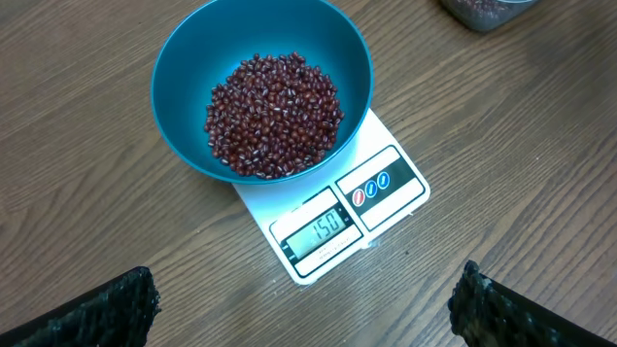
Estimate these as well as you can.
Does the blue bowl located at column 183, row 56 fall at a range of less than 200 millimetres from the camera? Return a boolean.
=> false
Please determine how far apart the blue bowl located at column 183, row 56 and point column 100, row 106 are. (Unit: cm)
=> It's about 15.8 centimetres.
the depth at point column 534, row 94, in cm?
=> About 33.6 centimetres.
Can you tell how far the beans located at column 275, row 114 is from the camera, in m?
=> Approximately 0.273 metres.
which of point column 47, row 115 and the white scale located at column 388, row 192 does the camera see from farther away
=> Point column 47, row 115 is further.
